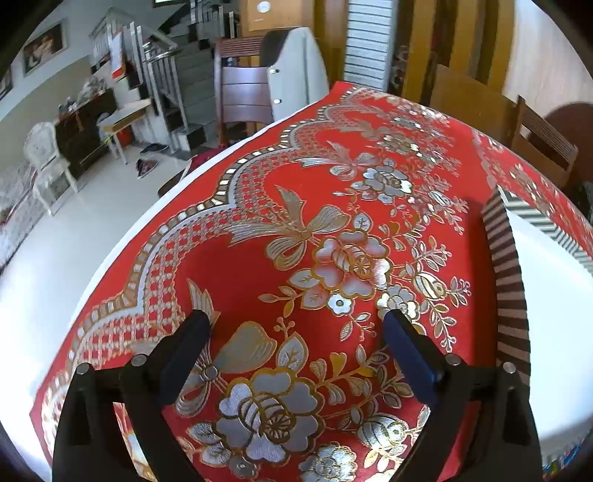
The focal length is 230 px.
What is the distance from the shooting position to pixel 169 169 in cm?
156.2

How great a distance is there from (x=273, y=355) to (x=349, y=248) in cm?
8.1

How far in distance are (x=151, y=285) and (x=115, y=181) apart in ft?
7.226

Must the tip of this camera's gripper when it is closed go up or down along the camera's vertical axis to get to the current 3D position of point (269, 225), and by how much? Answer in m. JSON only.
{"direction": "up", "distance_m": 0.051}

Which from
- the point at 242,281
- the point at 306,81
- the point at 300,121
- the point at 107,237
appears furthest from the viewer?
the point at 107,237

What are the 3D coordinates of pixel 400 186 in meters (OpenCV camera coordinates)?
(0.094, -0.057, 0.189)

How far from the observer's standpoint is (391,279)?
0.131 metres

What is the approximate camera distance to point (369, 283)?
0.130 metres

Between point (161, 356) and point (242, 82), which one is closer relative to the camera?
point (161, 356)

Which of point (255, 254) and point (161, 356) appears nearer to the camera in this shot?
point (161, 356)

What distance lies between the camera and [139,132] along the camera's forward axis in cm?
190.5

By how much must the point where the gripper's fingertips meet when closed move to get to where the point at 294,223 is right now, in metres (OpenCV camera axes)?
(-0.002, -0.052, 0.028)

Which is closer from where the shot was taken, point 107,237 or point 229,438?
point 229,438

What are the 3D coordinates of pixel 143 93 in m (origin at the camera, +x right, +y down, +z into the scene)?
(-1.544, -1.569, 1.493)

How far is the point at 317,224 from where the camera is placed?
158mm

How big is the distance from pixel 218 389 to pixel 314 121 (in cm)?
30.8

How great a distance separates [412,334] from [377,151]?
0.208 metres

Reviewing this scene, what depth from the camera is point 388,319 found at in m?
0.105

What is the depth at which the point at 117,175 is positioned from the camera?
1.589 metres

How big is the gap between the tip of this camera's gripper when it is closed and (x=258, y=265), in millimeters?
35

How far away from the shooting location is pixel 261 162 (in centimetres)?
20.8

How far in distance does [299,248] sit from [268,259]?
0.070ft

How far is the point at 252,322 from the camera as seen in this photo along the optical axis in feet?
0.378

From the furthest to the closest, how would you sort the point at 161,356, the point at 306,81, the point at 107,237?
1. the point at 107,237
2. the point at 306,81
3. the point at 161,356

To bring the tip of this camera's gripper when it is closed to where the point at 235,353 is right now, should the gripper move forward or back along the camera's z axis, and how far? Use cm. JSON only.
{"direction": "back", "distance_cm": 2.6}

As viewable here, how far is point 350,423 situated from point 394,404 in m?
0.024

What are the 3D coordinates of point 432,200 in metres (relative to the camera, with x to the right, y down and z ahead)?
(0.124, -0.045, 0.180)
